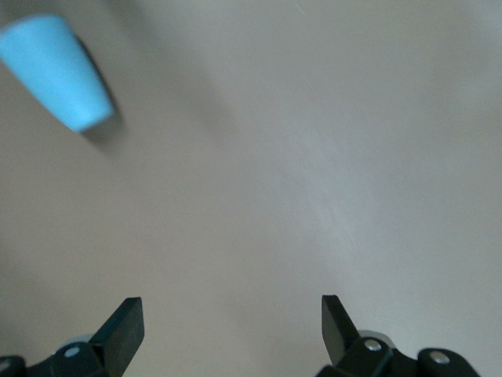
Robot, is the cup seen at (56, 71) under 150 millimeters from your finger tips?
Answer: no
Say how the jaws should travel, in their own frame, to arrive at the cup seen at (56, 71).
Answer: 195 millimeters to the left, 165 millimeters up, 175 millimeters forward
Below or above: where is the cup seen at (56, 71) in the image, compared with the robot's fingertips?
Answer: above
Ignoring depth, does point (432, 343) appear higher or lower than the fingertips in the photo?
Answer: lower
